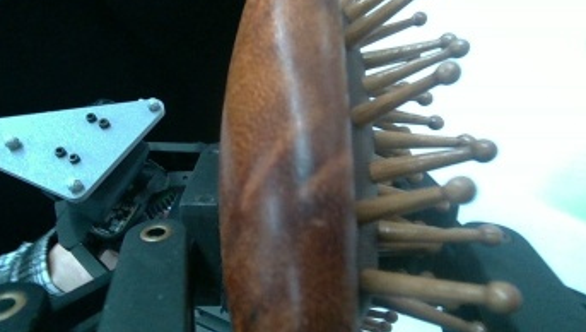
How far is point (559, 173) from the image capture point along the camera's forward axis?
0.866 ft

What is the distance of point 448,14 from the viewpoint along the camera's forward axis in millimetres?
429

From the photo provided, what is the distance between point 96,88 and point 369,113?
3.783ft

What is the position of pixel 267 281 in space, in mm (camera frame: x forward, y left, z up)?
(55, 4, -17)

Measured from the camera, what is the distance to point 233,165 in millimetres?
61

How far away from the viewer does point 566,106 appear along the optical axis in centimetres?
28.9

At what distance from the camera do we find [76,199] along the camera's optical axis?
16.7cm

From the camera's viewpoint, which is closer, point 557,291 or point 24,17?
point 557,291

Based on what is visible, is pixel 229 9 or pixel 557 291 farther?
pixel 229 9

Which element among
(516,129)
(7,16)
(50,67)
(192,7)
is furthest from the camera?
(192,7)

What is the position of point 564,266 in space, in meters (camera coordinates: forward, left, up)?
(0.232, -0.159, -0.059)

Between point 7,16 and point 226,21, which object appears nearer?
point 7,16

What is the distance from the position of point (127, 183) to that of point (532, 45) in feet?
1.157

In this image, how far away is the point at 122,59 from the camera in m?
1.043

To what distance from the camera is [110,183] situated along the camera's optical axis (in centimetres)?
19.4

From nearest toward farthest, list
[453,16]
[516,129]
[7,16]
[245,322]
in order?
1. [245,322]
2. [516,129]
3. [453,16]
4. [7,16]

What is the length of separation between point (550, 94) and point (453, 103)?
0.072 metres

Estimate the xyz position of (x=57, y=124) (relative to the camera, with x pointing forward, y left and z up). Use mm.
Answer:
(169, 113, 20)

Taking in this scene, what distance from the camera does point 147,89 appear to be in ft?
3.683

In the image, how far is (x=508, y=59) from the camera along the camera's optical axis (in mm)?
345

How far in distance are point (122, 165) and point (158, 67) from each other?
3.311 ft

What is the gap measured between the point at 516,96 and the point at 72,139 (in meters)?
0.327

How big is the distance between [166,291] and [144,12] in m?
1.138
